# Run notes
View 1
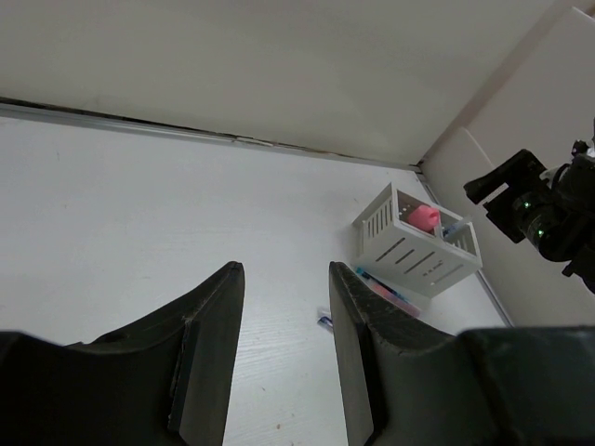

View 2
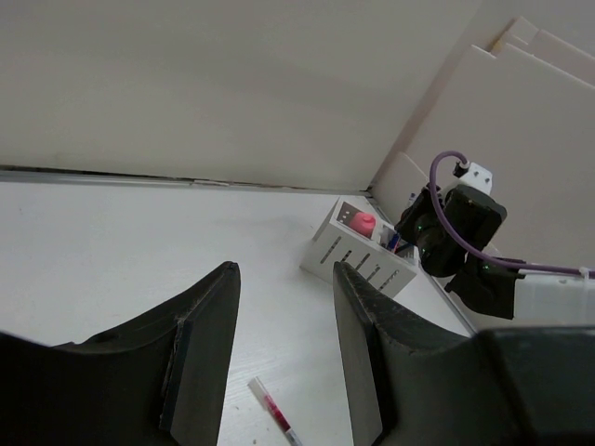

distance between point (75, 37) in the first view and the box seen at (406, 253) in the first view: 599 millimetres
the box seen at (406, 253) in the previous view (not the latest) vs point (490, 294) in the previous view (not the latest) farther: Point (490, 294) in the previous view (not the latest)
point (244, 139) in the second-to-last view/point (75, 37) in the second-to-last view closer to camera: Point (75, 37) in the second-to-last view
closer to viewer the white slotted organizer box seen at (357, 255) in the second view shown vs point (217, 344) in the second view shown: Point (217, 344) in the second view shown
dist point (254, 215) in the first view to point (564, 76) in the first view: 700 millimetres
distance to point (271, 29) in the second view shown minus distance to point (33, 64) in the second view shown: 120 millimetres
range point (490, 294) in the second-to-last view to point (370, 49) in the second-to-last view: 587 millimetres
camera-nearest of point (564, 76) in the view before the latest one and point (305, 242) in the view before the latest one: Point (305, 242) in the view before the latest one
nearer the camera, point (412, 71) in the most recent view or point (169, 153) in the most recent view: Point (169, 153) in the most recent view
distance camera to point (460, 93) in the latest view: 893 millimetres
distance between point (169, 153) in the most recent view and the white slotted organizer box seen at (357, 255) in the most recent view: 420 millimetres
